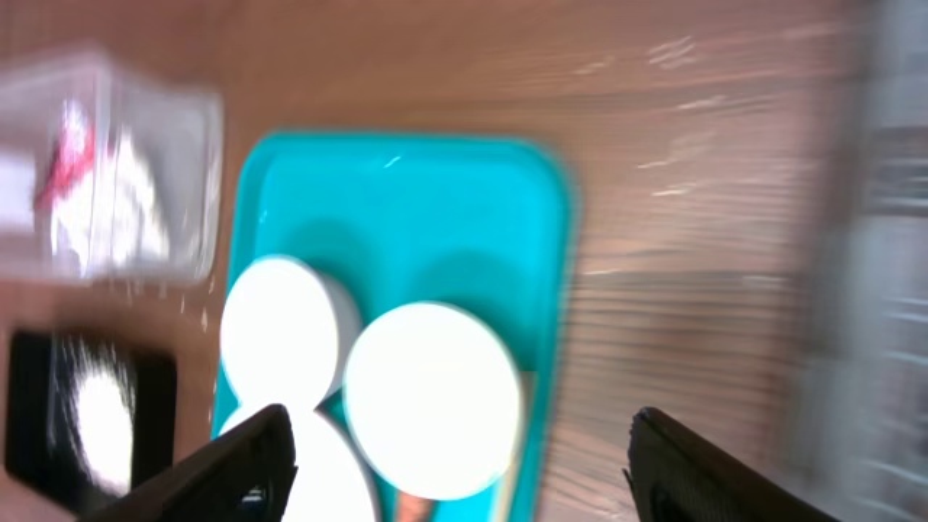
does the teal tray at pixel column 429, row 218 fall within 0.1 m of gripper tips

No

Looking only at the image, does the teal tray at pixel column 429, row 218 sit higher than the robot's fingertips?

Yes

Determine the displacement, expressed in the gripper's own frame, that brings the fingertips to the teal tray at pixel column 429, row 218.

Left: 0.024 m, down: 0.046 m and forward: 0.258 m

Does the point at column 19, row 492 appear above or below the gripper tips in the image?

Below

